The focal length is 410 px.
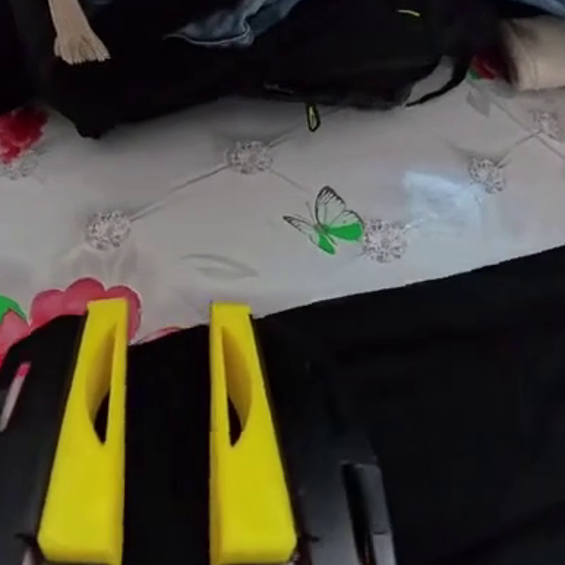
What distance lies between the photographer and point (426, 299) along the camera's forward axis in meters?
0.320

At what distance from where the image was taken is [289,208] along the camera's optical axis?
0.345 m

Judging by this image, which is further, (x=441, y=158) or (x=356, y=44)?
(x=441, y=158)

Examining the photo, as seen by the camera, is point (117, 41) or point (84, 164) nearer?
point (117, 41)

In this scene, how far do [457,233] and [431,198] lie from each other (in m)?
0.039

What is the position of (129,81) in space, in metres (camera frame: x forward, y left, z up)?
(0.301, 0.117, 0.168)

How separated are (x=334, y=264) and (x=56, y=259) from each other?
9.08 inches

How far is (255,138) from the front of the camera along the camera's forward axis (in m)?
0.373

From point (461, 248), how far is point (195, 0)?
0.284 m

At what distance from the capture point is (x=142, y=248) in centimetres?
32.1

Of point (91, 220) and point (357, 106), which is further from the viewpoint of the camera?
point (357, 106)

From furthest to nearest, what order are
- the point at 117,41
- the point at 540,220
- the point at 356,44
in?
1. the point at 540,220
2. the point at 356,44
3. the point at 117,41

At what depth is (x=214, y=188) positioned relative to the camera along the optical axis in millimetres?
349

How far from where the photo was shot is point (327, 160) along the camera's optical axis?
36.9 centimetres

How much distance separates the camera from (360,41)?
31.3 cm

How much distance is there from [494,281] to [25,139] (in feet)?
1.534

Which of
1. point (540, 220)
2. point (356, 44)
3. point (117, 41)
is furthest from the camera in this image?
point (540, 220)

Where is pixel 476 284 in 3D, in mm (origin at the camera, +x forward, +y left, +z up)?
(330, -161, 0)

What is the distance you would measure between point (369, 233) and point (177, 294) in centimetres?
16.4

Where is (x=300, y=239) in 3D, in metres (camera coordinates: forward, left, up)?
(0.335, -0.015, 0.035)

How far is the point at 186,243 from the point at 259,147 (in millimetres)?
117

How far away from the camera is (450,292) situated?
325 millimetres

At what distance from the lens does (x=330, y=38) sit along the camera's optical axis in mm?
310
